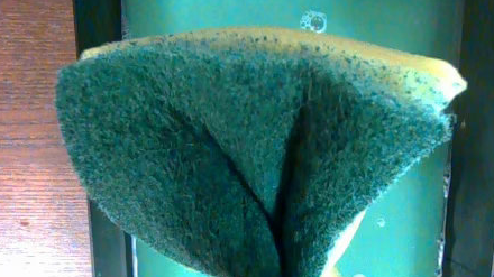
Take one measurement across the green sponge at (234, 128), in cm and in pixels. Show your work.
Physical size ≈ 5.2 cm
Endpoints: (145, 240), (312, 33)
Apparent size = sqrt((312 - 145)^2 + (240 - 33)^2) = 266 px
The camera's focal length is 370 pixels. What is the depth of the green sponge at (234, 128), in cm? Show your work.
Depth = focal length * physical size / apparent size = 370 * 5.2 / 266 = 7.2 cm
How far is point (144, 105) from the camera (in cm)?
6.6
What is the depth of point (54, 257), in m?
0.198
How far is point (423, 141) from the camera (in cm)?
6.2
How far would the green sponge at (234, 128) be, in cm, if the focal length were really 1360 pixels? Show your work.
Depth = focal length * physical size / apparent size = 1360 * 5.2 / 266 = 26.6 cm
